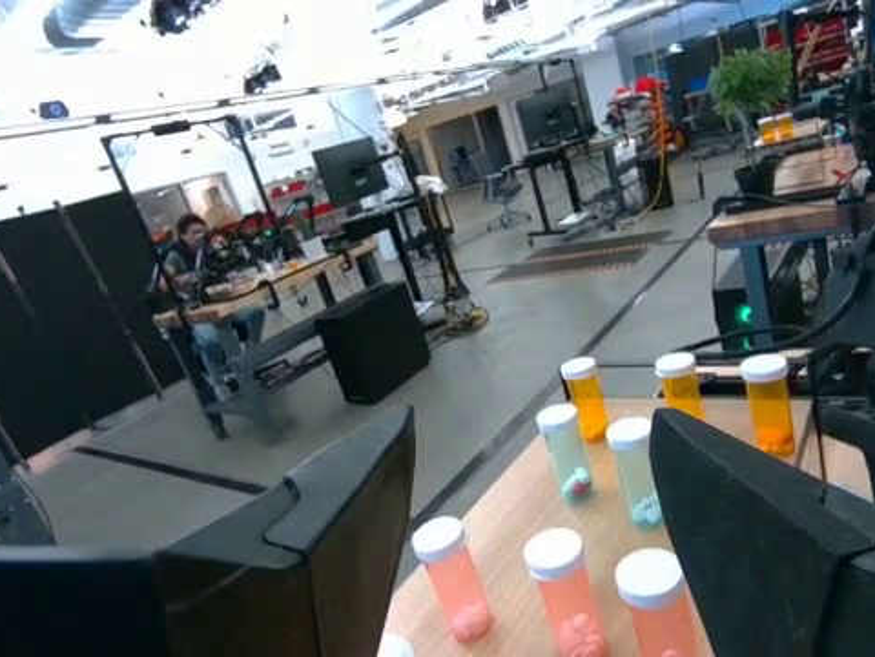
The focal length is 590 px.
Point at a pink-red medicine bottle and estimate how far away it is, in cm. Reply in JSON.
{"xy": [553, 550], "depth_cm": 26.0}
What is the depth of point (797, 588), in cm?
6.7
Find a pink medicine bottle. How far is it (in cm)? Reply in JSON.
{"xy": [651, 581], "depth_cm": 23.0}
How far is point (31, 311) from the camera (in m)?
4.11
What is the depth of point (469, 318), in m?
4.32
